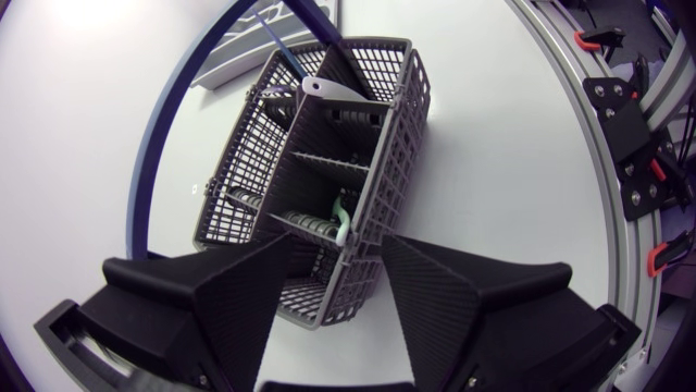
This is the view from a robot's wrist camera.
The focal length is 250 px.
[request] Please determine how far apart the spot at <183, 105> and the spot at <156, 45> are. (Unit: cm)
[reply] 29.9
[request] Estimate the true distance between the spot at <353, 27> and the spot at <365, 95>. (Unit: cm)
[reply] 19.0
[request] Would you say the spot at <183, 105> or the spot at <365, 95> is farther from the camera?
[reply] spot at <183, 105>
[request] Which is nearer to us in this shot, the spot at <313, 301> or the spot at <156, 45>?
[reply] spot at <313, 301>
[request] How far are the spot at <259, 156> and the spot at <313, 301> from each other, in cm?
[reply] 15.5
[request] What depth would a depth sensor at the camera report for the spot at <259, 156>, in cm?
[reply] 25.2
